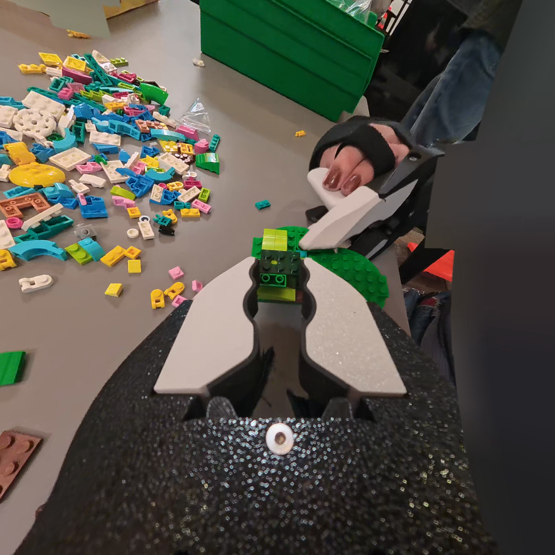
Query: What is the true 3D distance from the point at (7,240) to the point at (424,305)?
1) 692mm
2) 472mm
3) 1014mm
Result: 2) 472mm
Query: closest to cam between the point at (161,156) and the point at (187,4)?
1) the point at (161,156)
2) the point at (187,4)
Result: 1) the point at (161,156)
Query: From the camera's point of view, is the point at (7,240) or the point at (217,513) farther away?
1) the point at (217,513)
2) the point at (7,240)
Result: 2) the point at (7,240)
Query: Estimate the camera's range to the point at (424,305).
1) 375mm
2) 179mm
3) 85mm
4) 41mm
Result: 1) 375mm
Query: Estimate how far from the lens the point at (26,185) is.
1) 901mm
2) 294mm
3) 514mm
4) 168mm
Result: 4) 168mm
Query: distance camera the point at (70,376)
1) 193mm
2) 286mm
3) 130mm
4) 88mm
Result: 3) 130mm
